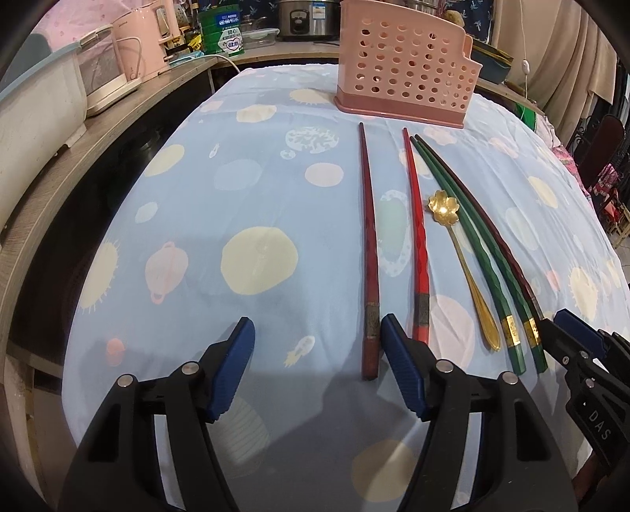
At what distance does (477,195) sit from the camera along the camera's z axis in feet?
0.581

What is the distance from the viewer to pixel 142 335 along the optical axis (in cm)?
11.2

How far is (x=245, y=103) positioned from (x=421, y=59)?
0.226 m

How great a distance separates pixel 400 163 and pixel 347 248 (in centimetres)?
10.8

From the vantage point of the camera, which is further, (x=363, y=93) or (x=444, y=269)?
(x=363, y=93)

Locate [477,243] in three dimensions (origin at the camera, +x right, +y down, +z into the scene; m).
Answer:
(0.117, -0.009, 0.147)

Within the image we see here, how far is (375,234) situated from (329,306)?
0.186 ft

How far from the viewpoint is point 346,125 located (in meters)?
0.229

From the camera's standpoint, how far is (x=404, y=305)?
0.415ft

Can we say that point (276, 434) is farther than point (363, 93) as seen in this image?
No

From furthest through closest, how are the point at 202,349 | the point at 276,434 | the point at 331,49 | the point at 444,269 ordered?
the point at 331,49 → the point at 444,269 → the point at 202,349 → the point at 276,434

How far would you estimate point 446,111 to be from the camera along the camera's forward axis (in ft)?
0.797

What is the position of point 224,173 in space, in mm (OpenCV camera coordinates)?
(-77, -68, 185)

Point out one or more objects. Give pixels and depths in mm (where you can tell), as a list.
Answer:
- gold flower spoon (458, 247): 148 mm
- wooden counter (98, 130)
- pink perforated utensil holder (405, 66): 195 mm
- pink kettle (138, 39)

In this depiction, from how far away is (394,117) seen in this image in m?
0.249

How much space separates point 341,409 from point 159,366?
100 millimetres

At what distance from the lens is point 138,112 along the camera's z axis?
0.238 m

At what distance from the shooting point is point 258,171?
185 mm
